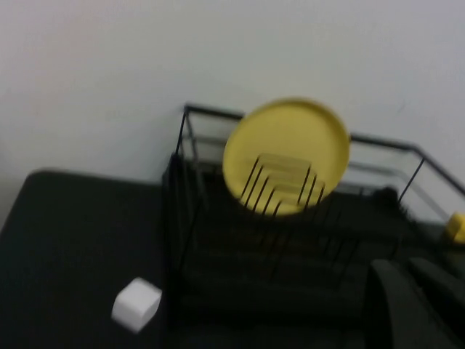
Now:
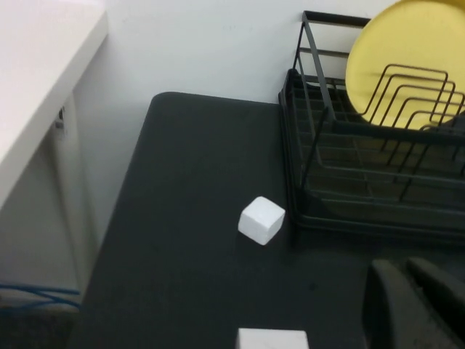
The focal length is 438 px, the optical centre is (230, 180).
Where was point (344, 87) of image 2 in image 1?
[222, 174]
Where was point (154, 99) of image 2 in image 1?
[29, 175]
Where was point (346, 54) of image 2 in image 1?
[224, 144]
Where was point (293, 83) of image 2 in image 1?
[176, 166]
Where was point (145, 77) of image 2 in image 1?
[23, 153]
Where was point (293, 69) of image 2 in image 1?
[176, 155]
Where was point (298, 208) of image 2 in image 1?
[176, 289]
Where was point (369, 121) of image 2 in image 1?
[245, 205]
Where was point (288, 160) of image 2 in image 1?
[168, 241]
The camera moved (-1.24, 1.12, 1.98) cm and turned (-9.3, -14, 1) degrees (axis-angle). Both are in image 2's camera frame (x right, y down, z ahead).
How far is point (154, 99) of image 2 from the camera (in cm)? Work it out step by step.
Match in image 1: (29, 175)
Lens distortion: small
Corrected for the turn = (29, 175) rotated by (9.3, 14, -1) degrees = (145, 108)
Disparity in x = 145 - 154 = -9 px, too small to triangulate
Depth ~ 66.2 cm
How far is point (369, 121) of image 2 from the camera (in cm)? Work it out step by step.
Match in image 1: (245, 205)
Lens distortion: small
Corrected for the turn = (245, 205) rotated by (9.3, 14, -1) degrees = (356, 132)
Disparity in x = 356 - 369 = -13 px
Pixels from centre = 356 - 230 = 126 px
Depth = (focal length * move right - pixels from centre * move ahead) / disparity = (438 * (-1.24) - 126 * 1.98) / (-13) = (-543.12 - 249.48) / (-13) = -792.6 / (-13) = 61.0 cm
